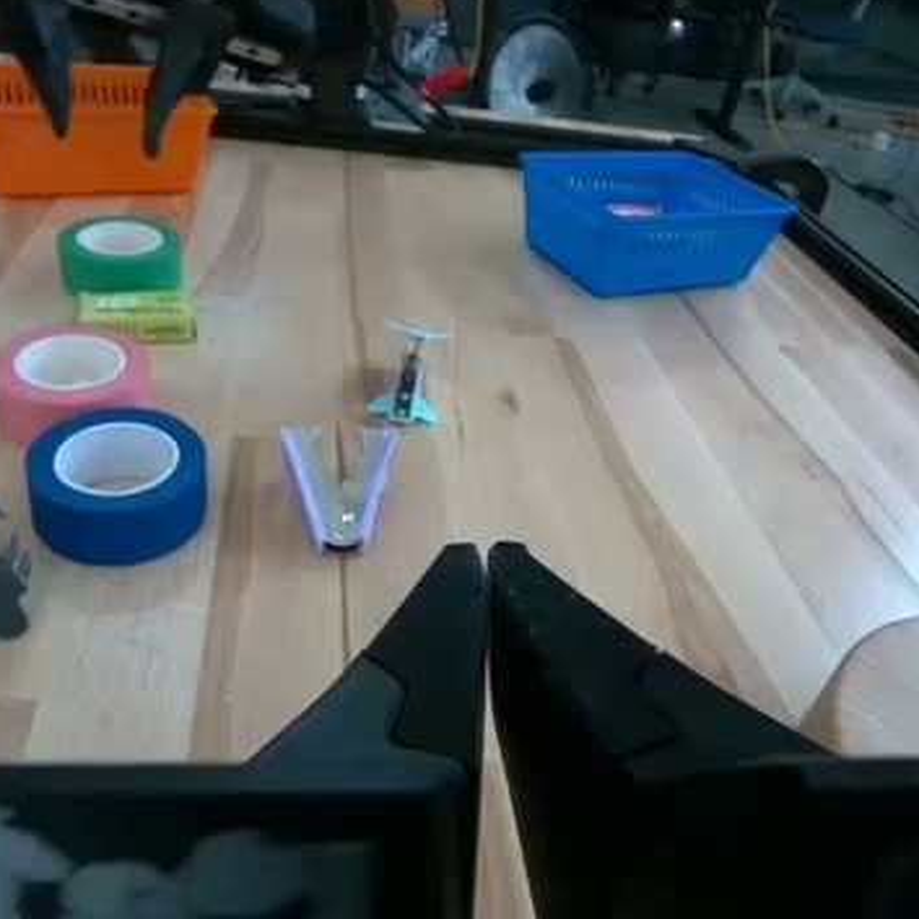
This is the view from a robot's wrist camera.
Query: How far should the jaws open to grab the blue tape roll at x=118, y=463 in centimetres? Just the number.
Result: 5.6
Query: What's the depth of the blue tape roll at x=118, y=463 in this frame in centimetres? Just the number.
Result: 29.7
